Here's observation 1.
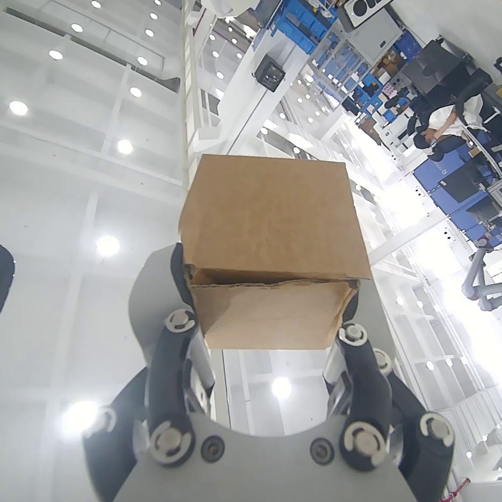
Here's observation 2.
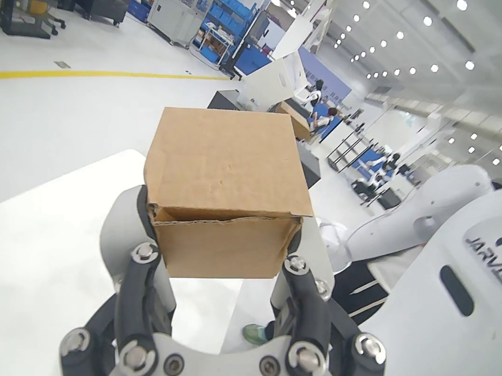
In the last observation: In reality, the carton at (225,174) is 0.07 m wide.
